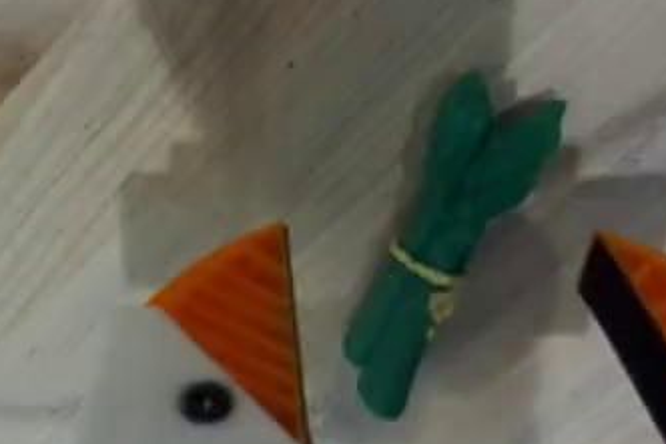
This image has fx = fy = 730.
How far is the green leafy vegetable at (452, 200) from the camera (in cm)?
21.3
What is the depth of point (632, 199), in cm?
22.3
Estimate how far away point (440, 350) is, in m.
0.242
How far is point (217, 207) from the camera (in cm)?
21.3
